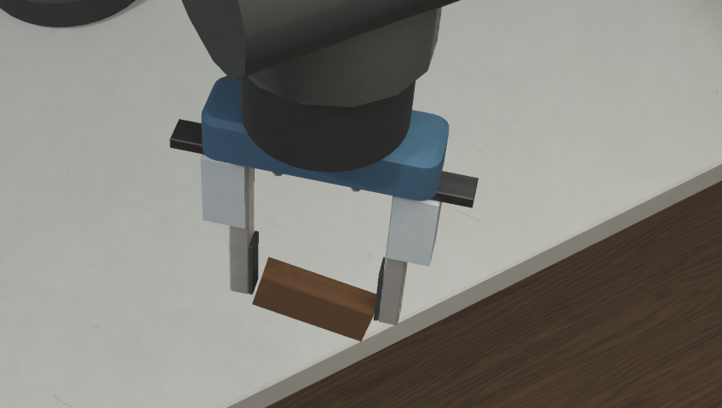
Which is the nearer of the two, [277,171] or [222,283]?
[277,171]

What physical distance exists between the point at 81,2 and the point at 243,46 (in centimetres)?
62.4

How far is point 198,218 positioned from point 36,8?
0.232 meters

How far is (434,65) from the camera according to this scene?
3.288ft

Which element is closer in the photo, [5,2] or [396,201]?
[396,201]

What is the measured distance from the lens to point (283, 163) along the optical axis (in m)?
0.536

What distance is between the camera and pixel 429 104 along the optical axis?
0.979m

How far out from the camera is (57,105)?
98.0 centimetres

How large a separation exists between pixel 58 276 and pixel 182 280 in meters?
0.087

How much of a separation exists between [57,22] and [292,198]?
25.3 centimetres

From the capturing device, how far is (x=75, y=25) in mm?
1022

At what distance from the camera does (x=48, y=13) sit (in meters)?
1.009

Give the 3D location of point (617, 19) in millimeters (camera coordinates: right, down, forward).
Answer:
(206, -148, 1029)

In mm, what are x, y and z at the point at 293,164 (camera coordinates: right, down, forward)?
(-27, -16, 508)

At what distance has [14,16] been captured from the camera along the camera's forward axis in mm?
1027

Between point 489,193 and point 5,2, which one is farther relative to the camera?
point 5,2

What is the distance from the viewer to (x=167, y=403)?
32.81 inches
